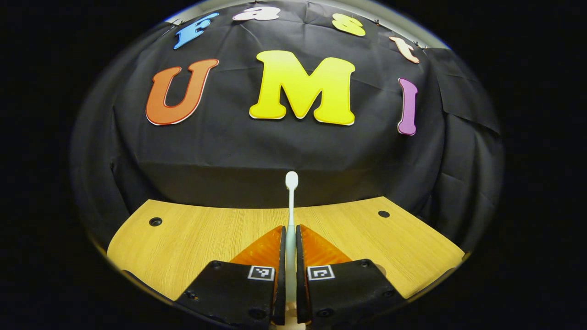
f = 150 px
Which is closer: point x=410, y=181, point x=314, y=95? -> point x=314, y=95
Tell me the distance from the viewpoint to point x=188, y=235. In cm, please. Number only. -> 28.5
Work out how far point x=314, y=95 is from point x=194, y=208. In cm, please. Number only. -> 59.5
Which is at a greater distance from the camera, point x=339, y=188 or point x=328, y=225? -> point x=339, y=188
Estimate depth: point x=194, y=208. In cm, please. Number only. -> 41.5
what is distance of point x=174, y=162 to the camera
In cm, please. Number only. -> 36.6
